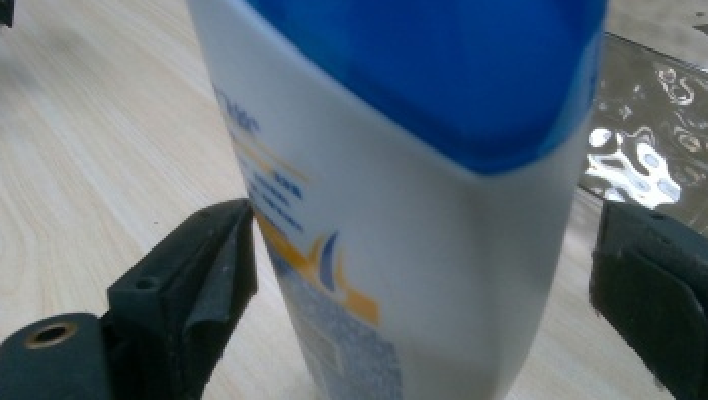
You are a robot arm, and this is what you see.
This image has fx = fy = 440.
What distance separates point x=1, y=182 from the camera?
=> 237 millimeters
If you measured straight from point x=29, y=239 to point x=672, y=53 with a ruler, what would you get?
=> 384 millimeters
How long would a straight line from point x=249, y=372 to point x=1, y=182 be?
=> 178 millimeters
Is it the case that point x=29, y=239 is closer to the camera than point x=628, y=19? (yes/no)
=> yes
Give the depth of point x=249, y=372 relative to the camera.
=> 161 millimeters
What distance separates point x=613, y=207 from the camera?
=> 87 millimeters
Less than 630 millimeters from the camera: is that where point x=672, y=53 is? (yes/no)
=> yes
